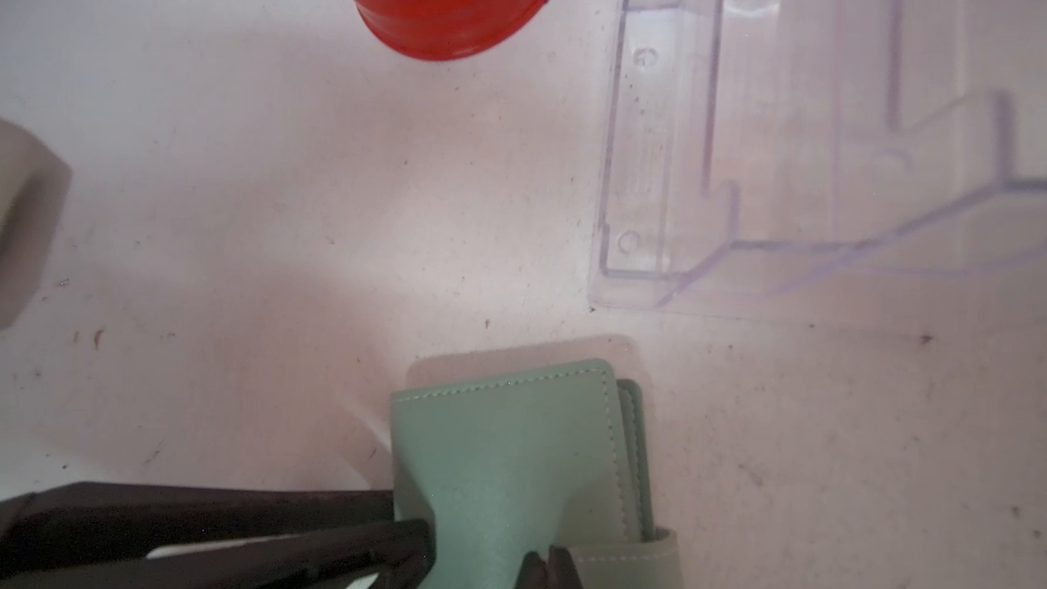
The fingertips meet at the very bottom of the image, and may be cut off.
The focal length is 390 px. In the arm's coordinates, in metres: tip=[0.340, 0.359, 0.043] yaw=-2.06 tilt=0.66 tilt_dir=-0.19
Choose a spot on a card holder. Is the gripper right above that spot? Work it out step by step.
Card holder: pixel (507, 460)
Going straight down, the gripper lands at: (558, 537)
Error right in the image ≈ -0.012 m
Error up in the image ≈ 0.023 m
Image right, in the arm's axes = (cos(yaw), sin(yaw)) = (cos(-2.06), sin(-2.06)) = (-0.470, -0.883)
Image up, in the arm's axes = (-sin(yaw), cos(yaw)) = (0.883, -0.470)
Move = error right × image right + error up × image up = -0.012 × (-0.470, -0.883) + 0.023 × (0.883, -0.470) = (0.026, 0.000) m
Goal = tip + move = (0.340, 0.359) + (0.026, 0.000) = (0.366, 0.359) m
Length of the move = √(0.026² + 0.000²) = 0.026 m
Lined up (within 0.02 m)? 0.026 ≥ 0.02, so no
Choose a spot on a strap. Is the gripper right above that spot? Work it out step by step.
Strap: pixel (629, 581)
Going straight down, the gripper lands at: (558, 537)
Error right in the image ≈ 0.022 m
Error up in the image ≈ -0.004 m
Image right, in the arm's axes = (cos(yaw), sin(yaw)) = (cos(-2.06), sin(-2.06)) = (-0.470, -0.883)
Image up, in the arm's axes = (-sin(yaw), cos(yaw)) = (0.883, -0.470)
Move = error right × image right + error up × image up = 0.022 × (-0.470, -0.883) + (-0.004) × (0.883, -0.470) = (-0.014, -0.018) m
Goal = tip + move = (0.340, 0.359) + (-0.014, -0.018) = (0.326, 0.341) m
Length of the move = √((-0.014)² + (-0.018)²) = 0.023 m
Lined up (within 0.02 m)? 0.023 ≥ 0.02, so no
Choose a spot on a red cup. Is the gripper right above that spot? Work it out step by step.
Red cup: pixel (446, 25)
Going straight down, the gripper lands at: (558, 537)
Error right in the image ≈ -0.035 m
Error up in the image ≈ 0.161 m
Image right, in the arm's axes = (cos(yaw), sin(yaw)) = (cos(-2.06), sin(-2.06)) = (-0.470, -0.883)
Image up, in the arm's axes = (-sin(yaw), cos(yaw)) = (0.883, -0.470)
Move = error right × image right + error up × image up = -0.035 × (-0.470, -0.883) + 0.161 × (0.883, -0.470) = (0.159, -0.045) m
Goal = tip + move = (0.340, 0.359) + (0.159, -0.045) = (0.499, 0.314) m
Length of the move = √(0.159² + (-0.045)²) = 0.165 m
Lined up (within 0.02 m)? 0.165 ≥ 0.02, so no
